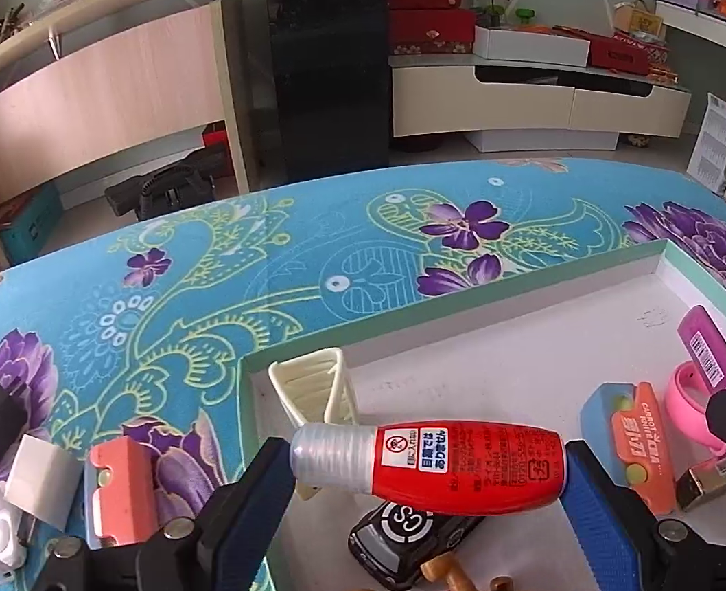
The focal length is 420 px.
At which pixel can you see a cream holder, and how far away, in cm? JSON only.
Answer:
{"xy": [318, 389], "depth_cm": 15.6}

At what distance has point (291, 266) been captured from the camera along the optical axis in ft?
0.924

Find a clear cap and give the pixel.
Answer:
(336, 458)

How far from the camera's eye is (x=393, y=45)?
1.188 meters

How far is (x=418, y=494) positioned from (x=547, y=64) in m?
1.485

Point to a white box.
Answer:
[42,482]

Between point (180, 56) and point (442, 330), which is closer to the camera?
point (442, 330)

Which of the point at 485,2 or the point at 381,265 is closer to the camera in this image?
the point at 381,265

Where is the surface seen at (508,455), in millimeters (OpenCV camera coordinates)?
(38, 42, 100)

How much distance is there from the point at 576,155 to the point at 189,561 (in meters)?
1.685

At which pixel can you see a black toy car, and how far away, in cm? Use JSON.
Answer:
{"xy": [407, 540], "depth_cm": 12.5}

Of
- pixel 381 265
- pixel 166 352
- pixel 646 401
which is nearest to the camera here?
pixel 646 401

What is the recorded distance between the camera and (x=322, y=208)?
32.8 cm

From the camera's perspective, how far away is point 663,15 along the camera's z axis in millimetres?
1222

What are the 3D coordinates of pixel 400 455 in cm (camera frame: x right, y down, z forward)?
(0.9, 4.1, 10.2)

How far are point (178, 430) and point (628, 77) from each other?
1713mm

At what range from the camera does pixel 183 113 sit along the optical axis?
118.6 cm

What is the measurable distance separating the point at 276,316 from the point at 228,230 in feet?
0.352

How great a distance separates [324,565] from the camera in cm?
14.4

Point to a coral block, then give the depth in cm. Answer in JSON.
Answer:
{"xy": [119, 488], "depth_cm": 15.8}

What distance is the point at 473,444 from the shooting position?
0.336 ft

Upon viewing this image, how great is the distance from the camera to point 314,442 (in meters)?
0.108

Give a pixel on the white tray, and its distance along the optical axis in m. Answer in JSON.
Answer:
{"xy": [517, 368], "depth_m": 0.207}
